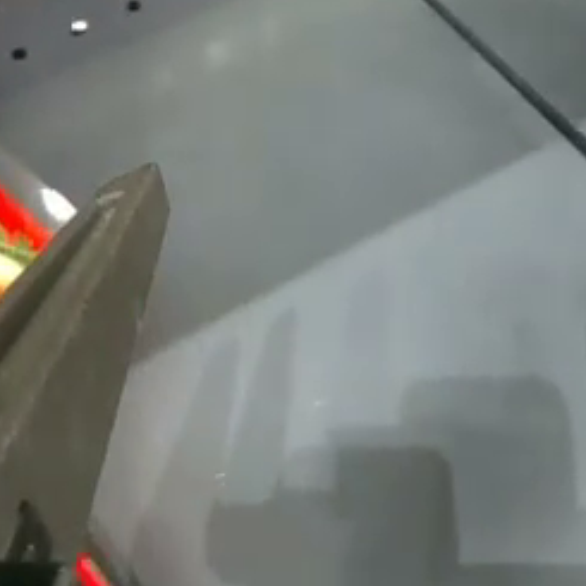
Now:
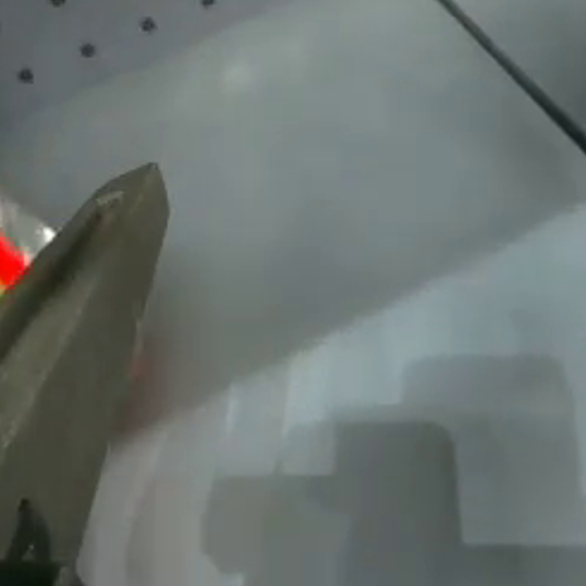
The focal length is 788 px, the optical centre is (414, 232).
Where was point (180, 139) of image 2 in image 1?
[165, 108]
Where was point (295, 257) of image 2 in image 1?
[272, 207]
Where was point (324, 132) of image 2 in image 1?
[298, 98]
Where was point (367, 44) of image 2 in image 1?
[337, 19]
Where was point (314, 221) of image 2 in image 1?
[290, 175]
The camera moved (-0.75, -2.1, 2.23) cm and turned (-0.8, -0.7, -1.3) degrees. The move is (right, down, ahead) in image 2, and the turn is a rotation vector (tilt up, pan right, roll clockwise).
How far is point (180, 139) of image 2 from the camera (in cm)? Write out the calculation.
Match in image 1: (165, 108)
Lens distortion: small
Without the rotation = (165, 108) rotated by (0.8, 0.7, 1.3) degrees = (178, 92)
Disparity in y = 92 - 139 = -47 px
Pixels from centre = 92 - 232 = -140 px
Depth = (focal length * move down - pixels from centre * move ahead) / disparity = (788 * (-2.1) - (-140) * 2.23) / (-47) = (-1654.8 - (-312.2)) / (-47) = -1342.6 / (-47) = 28.6 cm
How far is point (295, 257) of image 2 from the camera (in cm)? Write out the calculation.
Match in image 1: (272, 207)
Lens distortion: small
Without the rotation = (272, 207) rotated by (0.8, 0.7, 1.3) degrees = (283, 193)
Disparity in y = 193 - 257 = -64 px
Pixels from centre = 193 - 232 = -39 px
Depth = (focal length * move down - pixels from centre * move ahead) / disparity = (788 * (-2.1) - (-39) * 2.23) / (-64) = (-1654.8 - (-86.97)) / (-64) = -1567.83 / (-64) = 24.5 cm
